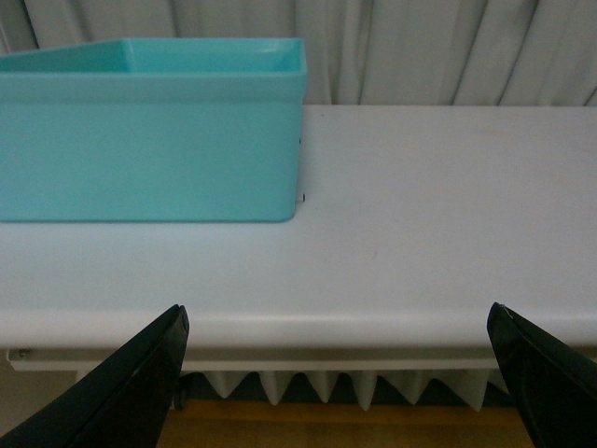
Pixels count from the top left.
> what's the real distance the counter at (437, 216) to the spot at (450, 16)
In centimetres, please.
~34.9cm
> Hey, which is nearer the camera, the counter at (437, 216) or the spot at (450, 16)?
the counter at (437, 216)
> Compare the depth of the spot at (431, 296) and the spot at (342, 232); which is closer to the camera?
the spot at (431, 296)
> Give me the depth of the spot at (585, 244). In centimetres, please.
~30.8cm
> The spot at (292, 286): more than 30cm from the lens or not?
no
